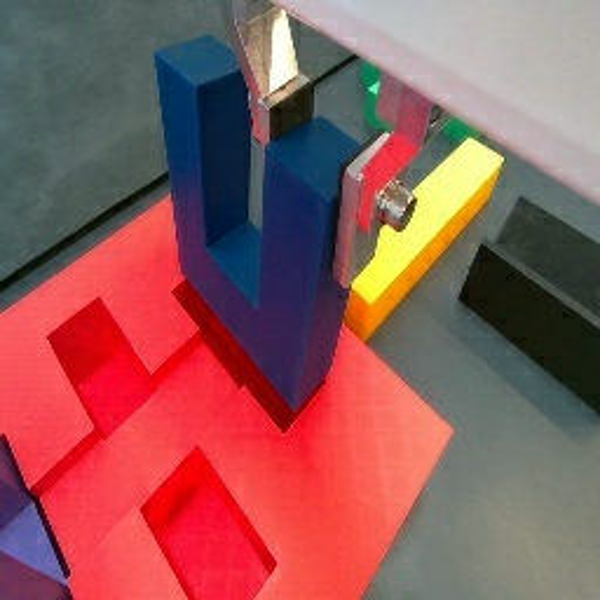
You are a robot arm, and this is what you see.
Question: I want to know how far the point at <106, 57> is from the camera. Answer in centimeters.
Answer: About 34.1cm from the camera.

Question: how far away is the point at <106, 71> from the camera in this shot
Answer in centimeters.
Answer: It's 34.1cm away.

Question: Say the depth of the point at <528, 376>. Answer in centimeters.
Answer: 27.1cm, roughly.

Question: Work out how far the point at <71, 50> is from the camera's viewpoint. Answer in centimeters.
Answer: 32.6cm, roughly.

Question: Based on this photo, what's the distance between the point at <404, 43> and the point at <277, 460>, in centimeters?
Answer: Straight line: 15.3cm.

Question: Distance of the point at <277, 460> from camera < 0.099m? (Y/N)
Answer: N.

